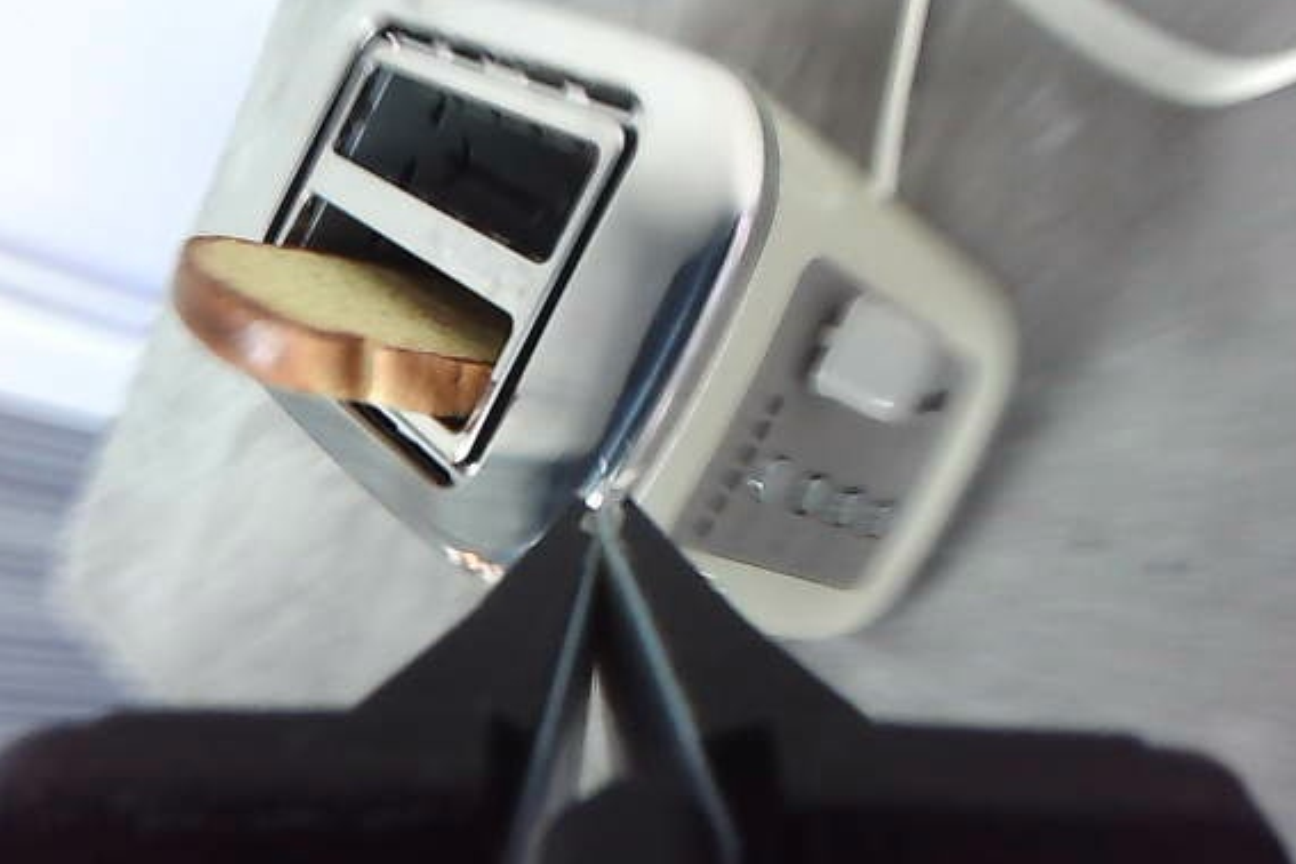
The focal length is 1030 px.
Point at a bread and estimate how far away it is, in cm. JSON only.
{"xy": [344, 330], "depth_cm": 27.5}
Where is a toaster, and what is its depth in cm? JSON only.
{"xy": [750, 353], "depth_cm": 25.5}
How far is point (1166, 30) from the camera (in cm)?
37.3
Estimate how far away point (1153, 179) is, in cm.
36.1
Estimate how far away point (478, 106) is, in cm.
32.1
